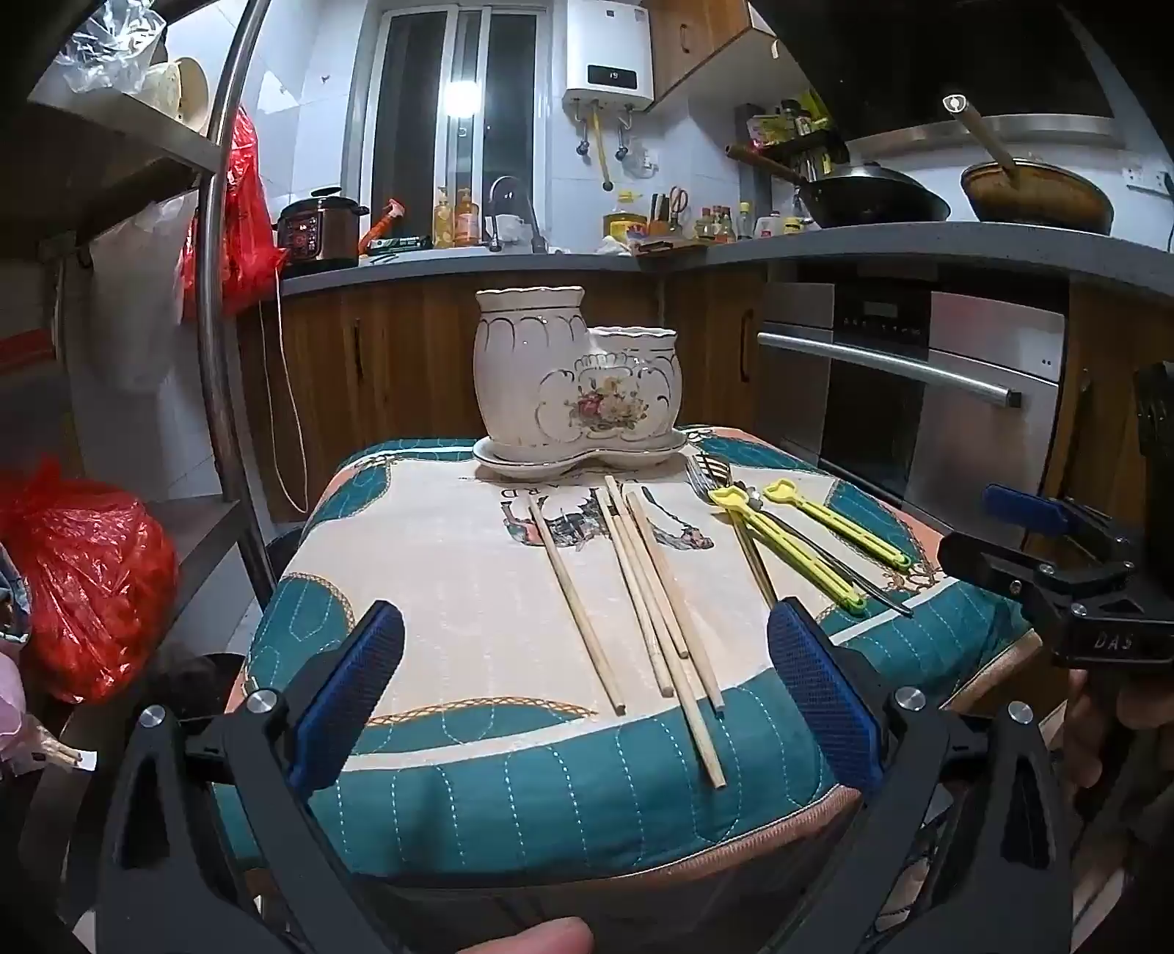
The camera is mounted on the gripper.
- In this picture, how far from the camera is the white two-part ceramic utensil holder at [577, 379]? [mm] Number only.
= 329
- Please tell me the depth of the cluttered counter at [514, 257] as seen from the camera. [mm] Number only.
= 1051
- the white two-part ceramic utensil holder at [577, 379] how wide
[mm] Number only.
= 166
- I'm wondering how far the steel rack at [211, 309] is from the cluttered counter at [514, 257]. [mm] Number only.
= 833
